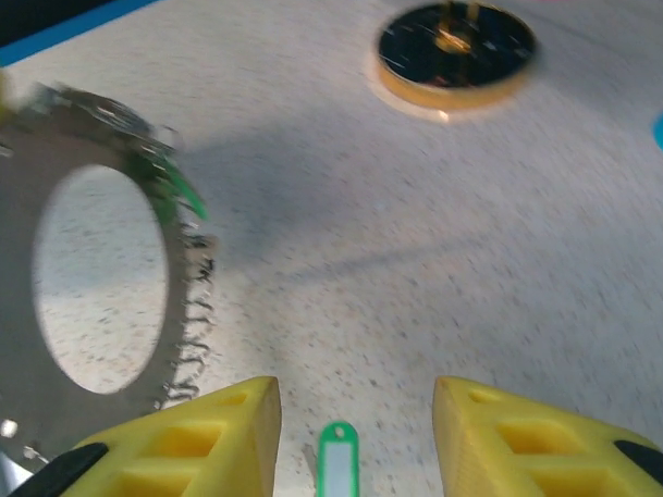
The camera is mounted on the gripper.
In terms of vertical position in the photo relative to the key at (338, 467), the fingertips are further up.
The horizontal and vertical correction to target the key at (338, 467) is 0.009 m left and 0.146 m down.
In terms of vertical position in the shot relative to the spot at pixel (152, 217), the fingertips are further down.
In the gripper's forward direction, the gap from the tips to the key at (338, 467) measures 0.088 m.
